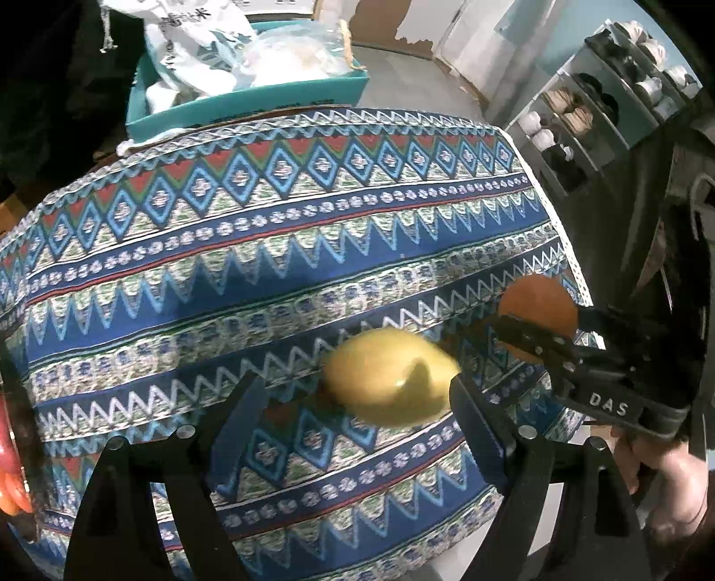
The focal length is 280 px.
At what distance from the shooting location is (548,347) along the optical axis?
11.9 centimetres

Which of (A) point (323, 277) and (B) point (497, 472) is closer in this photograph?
(B) point (497, 472)

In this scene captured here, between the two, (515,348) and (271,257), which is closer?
(515,348)

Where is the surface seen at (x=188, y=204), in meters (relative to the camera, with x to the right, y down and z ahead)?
(-0.135, -0.078, 0.182)

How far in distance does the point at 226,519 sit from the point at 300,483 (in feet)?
0.21

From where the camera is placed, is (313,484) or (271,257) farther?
(271,257)

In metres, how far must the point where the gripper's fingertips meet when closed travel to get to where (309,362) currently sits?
0.07

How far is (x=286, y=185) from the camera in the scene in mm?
213

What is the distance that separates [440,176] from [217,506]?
1.193 ft

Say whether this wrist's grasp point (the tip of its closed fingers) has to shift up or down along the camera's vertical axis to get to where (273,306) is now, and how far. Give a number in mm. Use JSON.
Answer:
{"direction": "up", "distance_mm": 31}

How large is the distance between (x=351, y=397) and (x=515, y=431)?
97 millimetres

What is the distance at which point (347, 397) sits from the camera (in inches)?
5.96

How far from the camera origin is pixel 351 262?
0.22 meters

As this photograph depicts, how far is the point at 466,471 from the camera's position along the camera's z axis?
174 mm

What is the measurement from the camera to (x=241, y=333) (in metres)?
0.18

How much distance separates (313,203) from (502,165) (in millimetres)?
264

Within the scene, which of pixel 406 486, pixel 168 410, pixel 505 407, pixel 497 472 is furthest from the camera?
pixel 505 407

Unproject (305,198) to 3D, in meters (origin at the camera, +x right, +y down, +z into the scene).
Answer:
(-0.042, -0.087, 0.218)

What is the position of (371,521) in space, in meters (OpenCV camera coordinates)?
(0.011, 0.157, 0.149)

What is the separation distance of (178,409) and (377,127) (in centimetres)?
30.7

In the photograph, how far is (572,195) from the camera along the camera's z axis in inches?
21.86

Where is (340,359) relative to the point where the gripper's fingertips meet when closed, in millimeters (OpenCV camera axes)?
(-8, -1, 28)

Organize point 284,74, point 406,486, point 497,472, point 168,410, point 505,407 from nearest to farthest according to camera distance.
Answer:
point 497,472, point 168,410, point 406,486, point 505,407, point 284,74

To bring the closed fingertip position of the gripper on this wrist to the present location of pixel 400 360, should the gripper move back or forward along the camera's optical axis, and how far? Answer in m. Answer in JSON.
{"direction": "forward", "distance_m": 0.019}

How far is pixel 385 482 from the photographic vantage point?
0.17m

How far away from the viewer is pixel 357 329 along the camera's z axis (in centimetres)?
20.6

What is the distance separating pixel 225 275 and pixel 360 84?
1.156 ft
